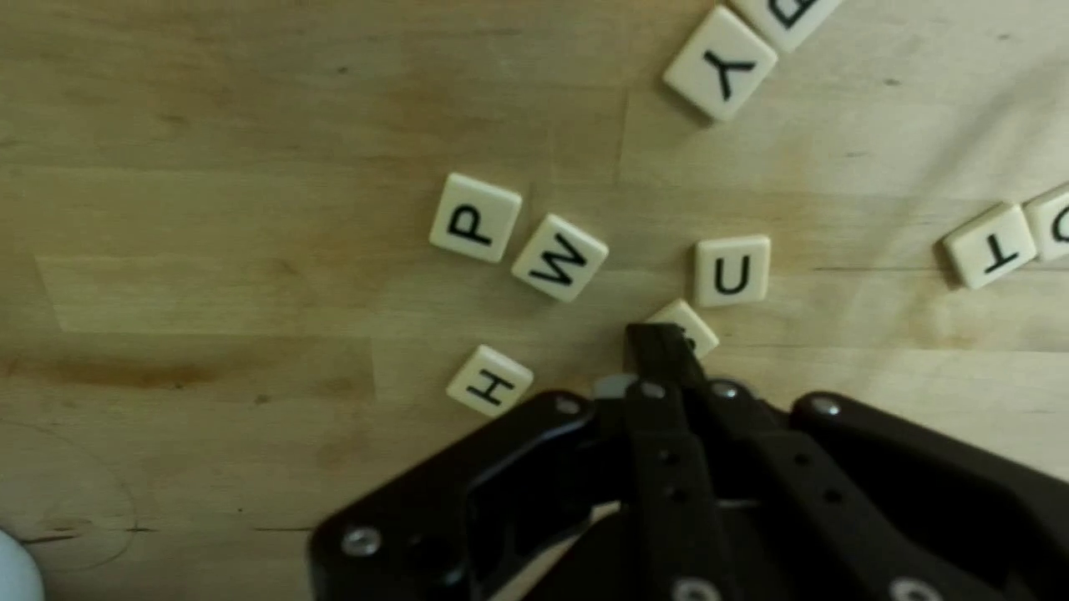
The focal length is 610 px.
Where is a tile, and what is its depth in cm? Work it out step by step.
Position in the image: (725, 59)
Endpoints: (689, 39), (754, 91)
Apparent span = sqrt((754 - 689)**2 + (91 - 39)**2) = 83 px
Real span ~ 1.9 cm
Depth = focal length * real span / apparent span = 610 * 1.9 / 83 = 14.0 cm
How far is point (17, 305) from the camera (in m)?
0.160
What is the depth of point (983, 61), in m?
0.142
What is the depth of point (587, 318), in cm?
17.2
